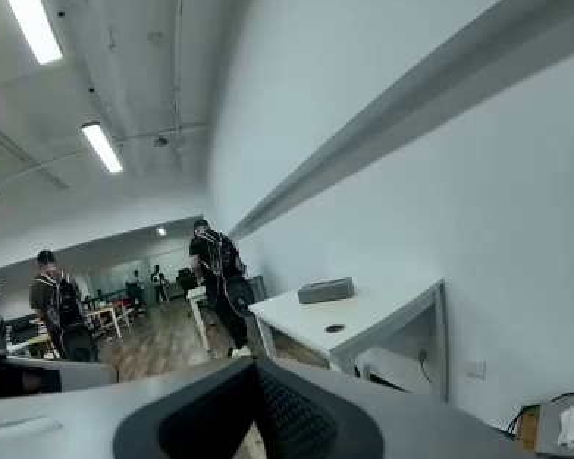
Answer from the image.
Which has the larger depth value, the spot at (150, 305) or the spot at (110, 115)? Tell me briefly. The spot at (150, 305) is further.
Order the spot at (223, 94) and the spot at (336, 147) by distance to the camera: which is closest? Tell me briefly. That's the spot at (336, 147).
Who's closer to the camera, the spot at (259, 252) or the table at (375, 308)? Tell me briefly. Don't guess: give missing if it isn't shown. the table at (375, 308)
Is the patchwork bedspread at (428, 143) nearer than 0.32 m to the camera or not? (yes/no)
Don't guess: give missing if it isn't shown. missing
